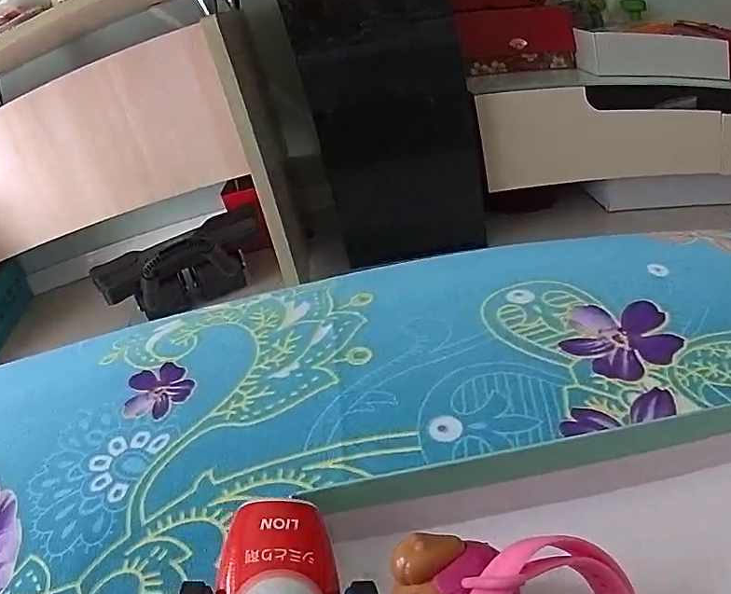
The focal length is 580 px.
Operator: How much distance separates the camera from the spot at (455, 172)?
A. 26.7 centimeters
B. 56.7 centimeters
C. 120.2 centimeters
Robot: C
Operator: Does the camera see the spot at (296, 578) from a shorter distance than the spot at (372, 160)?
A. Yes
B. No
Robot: A
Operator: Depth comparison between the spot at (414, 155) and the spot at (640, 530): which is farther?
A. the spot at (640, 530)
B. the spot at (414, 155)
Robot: B
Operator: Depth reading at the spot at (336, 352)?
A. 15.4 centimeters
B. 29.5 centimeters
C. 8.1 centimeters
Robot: B
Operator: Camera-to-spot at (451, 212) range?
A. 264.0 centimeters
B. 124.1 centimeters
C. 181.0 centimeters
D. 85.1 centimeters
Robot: B
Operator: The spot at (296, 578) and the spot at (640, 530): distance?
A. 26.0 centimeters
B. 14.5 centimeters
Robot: B
